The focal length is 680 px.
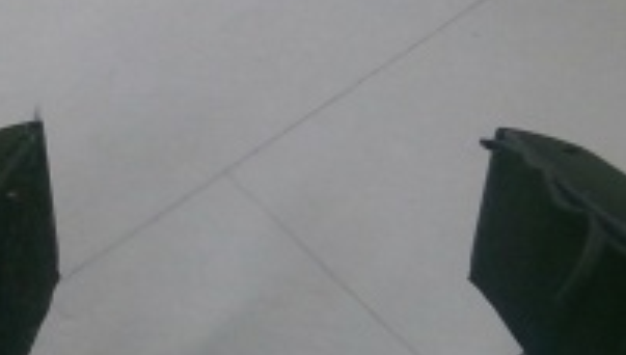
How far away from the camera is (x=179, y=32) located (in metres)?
0.202

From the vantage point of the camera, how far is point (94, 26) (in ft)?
0.654

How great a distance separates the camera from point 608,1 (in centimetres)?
23.7

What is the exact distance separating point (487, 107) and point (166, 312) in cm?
10.9

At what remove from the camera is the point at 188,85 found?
190mm

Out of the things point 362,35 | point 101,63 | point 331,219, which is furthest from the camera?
point 362,35

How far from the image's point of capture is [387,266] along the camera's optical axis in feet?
0.540

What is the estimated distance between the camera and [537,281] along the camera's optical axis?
0.327 feet

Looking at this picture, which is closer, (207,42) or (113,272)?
(113,272)

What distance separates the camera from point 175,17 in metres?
0.206

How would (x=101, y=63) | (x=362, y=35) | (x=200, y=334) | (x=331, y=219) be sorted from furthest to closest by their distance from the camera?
(x=362, y=35) > (x=101, y=63) > (x=331, y=219) > (x=200, y=334)

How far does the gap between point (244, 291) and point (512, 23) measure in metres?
0.127

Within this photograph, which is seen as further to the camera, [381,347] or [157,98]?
[157,98]

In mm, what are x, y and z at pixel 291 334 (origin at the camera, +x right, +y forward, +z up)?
(-5, 150, -35)

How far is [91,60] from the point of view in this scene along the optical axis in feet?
0.625

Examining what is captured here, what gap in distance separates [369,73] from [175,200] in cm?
7.1

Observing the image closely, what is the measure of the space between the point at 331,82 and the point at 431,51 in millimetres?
34

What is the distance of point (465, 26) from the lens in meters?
0.221

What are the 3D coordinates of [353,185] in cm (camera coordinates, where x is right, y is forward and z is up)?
(1.0, 17.7, -0.2)

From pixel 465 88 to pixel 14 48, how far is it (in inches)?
5.13

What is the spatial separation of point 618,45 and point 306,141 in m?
0.107

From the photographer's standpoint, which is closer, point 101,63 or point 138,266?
point 138,266

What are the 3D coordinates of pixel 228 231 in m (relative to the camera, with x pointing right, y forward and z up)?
(-0.021, 0.163, -0.013)
